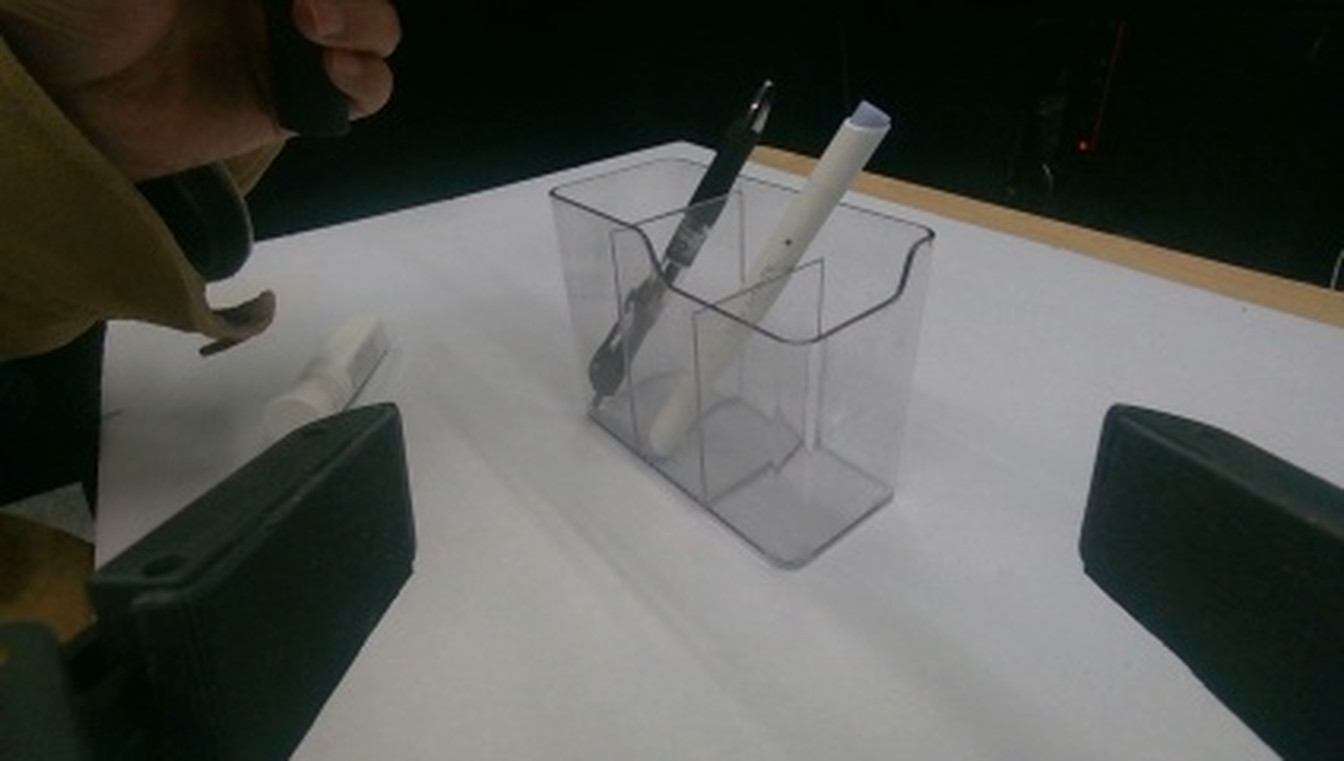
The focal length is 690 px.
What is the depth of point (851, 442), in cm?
21.5
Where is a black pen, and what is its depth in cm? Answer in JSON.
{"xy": [641, 309], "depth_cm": 23.1}
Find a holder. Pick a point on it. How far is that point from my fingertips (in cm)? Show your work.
Where the fingertips would meet: at (726, 420), depth ≈ 11.2 cm
Holder: at (787, 455), depth ≈ 20.3 cm
Ahead = object depth − fingertip depth = 20.3 − 11.2 = 9.1 cm
Right of the fingertips ≈ 2.5 cm
Down from the fingertips ≈ 1.5 cm
Distance = √(ahead² + right² + down²) = √(9.1² + 2.5² + 1.5²) = 9.6 cm
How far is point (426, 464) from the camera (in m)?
0.286
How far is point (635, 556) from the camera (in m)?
0.237
